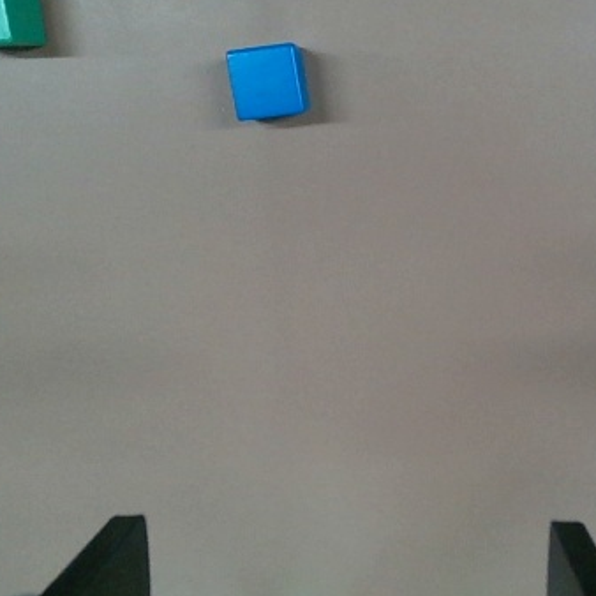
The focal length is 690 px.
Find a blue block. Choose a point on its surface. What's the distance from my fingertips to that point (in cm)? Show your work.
Where the fingertips would meet: pixel (356, 536), depth ~ 16.4 cm
Blue block: pixel (268, 74), depth ~ 49.0 cm
Ahead = object depth - fingertip depth = 49.0 - 16.4 = 32.6 cm
Right of the fingertips ~ -8.4 cm
Down from the fingertips ~ -21.3 cm
Straight-line distance = sqrt(ahead**2 + right**2 + down**2) = sqrt(32.6**2 + (-8.4)**2 + (-21.3)**2) = 39.8 cm
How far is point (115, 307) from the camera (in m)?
0.588
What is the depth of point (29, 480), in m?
0.635
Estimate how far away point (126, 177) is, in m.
0.556
